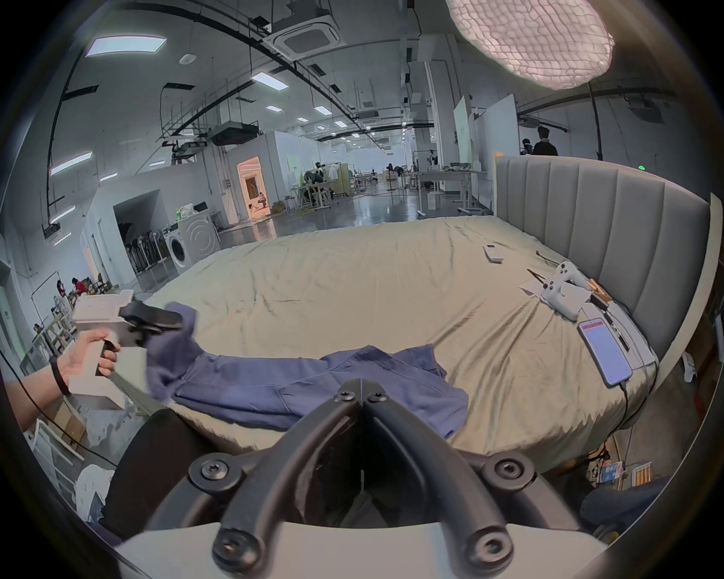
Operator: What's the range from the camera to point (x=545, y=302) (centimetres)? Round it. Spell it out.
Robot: Thirty-eight centimetres
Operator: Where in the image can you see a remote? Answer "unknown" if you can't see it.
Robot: (x=492, y=253)
